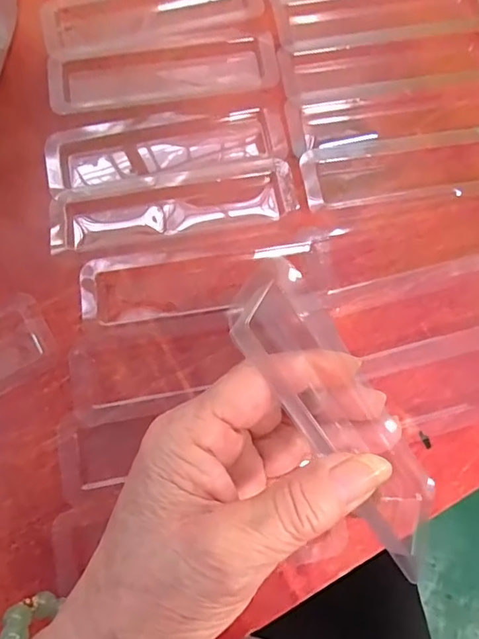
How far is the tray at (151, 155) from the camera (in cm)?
30.1
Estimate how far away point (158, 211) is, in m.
0.284
